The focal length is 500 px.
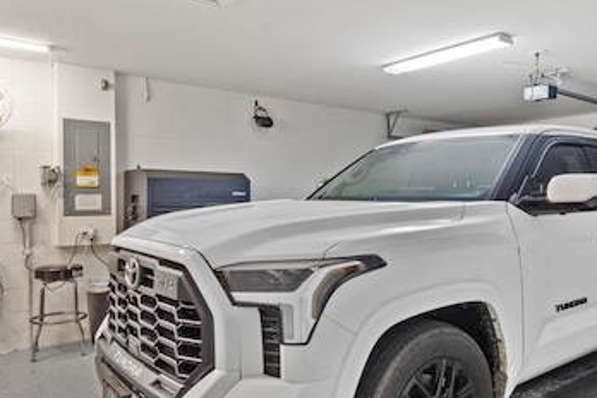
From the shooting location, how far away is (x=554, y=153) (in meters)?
2.69

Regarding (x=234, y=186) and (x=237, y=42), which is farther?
(x=234, y=186)

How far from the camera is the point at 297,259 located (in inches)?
66.8

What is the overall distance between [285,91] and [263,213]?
4.57 meters

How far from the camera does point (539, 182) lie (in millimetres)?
2514

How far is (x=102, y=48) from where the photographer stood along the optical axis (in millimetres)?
4823

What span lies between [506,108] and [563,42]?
131 inches

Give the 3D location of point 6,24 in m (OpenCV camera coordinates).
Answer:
(-2.15, -1.28, 4.24)

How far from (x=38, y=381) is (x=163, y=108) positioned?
10.4 feet

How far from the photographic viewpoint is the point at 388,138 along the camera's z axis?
8.12 meters

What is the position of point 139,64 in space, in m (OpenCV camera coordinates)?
(-1.51, -1.30, 5.35)

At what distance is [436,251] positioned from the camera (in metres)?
1.91

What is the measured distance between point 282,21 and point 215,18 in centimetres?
48

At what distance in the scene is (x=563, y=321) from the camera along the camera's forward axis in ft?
7.71

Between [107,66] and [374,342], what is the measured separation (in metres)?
4.64

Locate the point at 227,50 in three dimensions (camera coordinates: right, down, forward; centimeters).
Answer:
(-59, -130, 472)

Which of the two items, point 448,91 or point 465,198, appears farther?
point 448,91

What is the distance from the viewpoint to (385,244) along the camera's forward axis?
71.2 inches

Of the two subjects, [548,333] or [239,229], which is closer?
[239,229]

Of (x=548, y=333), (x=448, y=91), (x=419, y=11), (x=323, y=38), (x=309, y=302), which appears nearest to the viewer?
(x=309, y=302)

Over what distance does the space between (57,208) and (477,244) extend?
14.9 feet

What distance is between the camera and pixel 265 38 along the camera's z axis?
4.32 m

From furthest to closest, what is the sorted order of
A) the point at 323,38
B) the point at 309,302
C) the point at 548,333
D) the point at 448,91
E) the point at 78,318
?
the point at 448,91 > the point at 78,318 > the point at 323,38 > the point at 548,333 > the point at 309,302
